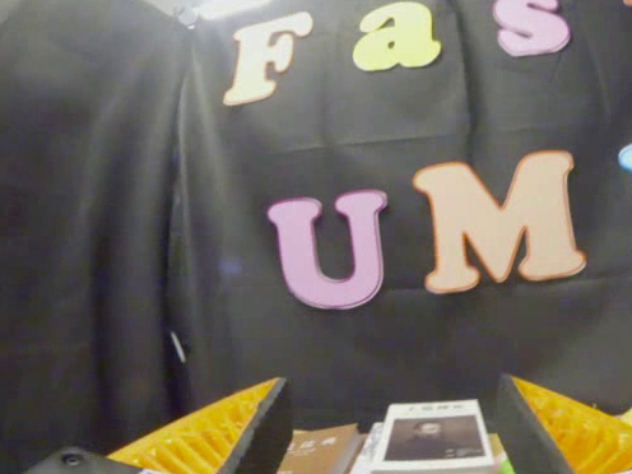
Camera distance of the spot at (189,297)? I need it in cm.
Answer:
113.5
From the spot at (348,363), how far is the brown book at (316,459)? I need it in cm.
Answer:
41.4
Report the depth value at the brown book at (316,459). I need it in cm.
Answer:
58.9
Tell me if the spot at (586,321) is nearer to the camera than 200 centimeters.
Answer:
yes
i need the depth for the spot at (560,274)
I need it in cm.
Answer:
79.9
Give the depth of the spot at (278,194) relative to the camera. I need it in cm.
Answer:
109.6
